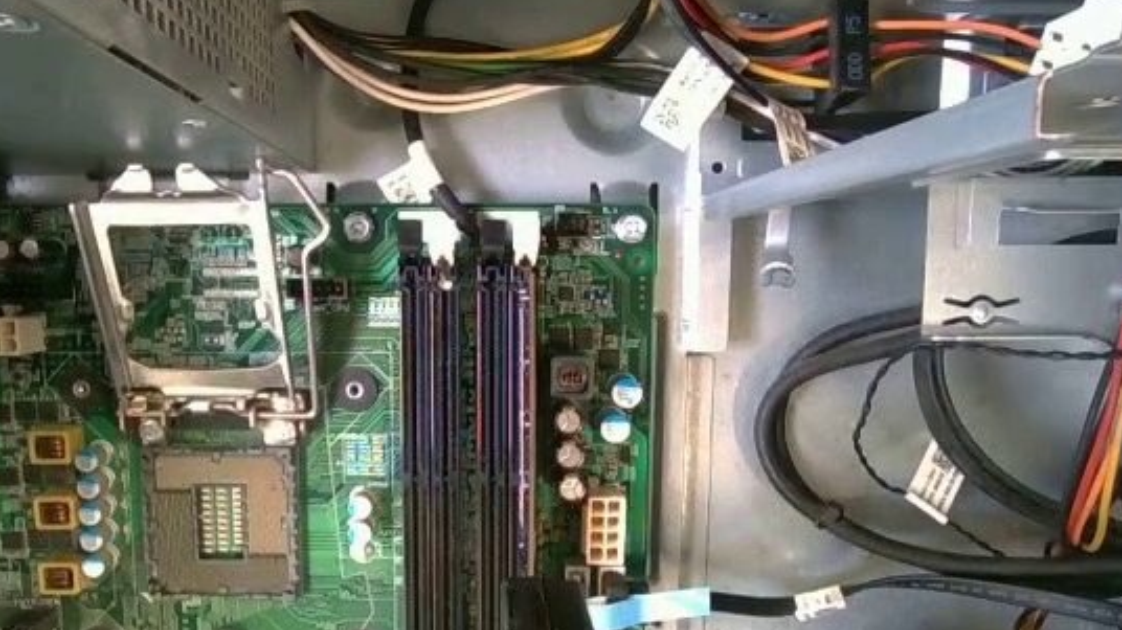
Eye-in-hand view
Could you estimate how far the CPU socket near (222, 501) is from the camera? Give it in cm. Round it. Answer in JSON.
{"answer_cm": 23}
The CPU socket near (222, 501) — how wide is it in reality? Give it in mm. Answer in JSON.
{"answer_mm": 41}
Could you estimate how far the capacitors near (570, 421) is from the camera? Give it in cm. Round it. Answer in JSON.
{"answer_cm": 21}
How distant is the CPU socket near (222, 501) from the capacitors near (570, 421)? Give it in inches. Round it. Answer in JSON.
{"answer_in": 4}
